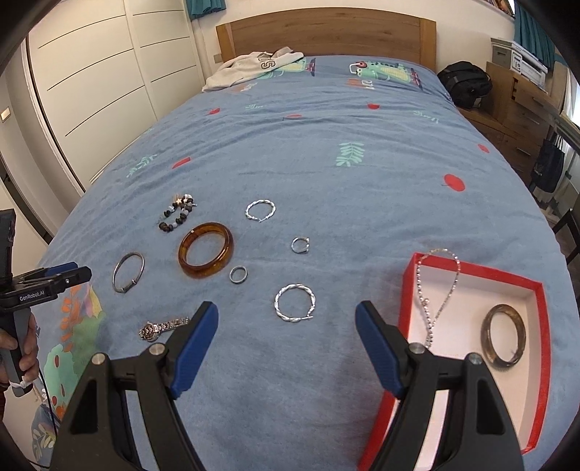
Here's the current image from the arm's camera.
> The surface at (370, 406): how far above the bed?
It's 0.0cm up.
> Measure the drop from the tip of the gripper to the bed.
The tips are 7.9cm up.
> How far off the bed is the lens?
It's 20.3cm up.
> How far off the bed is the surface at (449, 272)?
It's 2.0cm up.
